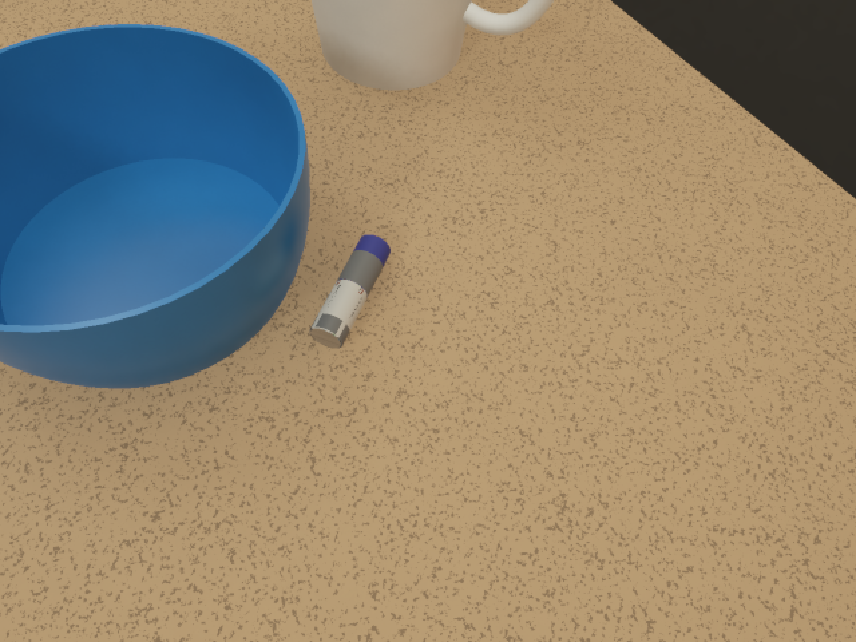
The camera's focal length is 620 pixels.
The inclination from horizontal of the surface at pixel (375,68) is 84 deg.
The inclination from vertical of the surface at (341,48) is 6 deg.
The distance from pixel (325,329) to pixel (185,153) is 12.6 cm.
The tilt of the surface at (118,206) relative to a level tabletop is 0 deg.
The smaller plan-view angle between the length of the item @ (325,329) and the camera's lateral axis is 70 deg.
